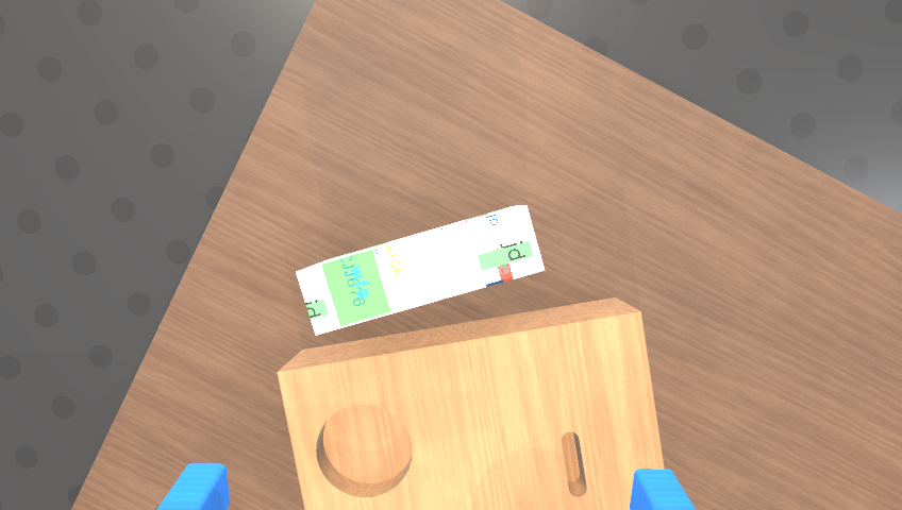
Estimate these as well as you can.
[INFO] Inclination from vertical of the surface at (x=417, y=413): 90°
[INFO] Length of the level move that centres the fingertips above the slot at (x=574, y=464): 43 mm
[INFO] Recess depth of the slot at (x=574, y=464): 10 mm
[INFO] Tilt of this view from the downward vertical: 5°
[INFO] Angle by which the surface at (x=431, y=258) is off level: 0°
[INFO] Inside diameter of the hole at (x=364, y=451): 29 mm
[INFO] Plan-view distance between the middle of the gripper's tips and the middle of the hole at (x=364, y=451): 25 mm
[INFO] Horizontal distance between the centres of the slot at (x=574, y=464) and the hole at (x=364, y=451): 63 mm
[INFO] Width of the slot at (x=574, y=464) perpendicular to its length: 5 mm
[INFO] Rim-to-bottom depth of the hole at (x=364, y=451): 9 mm
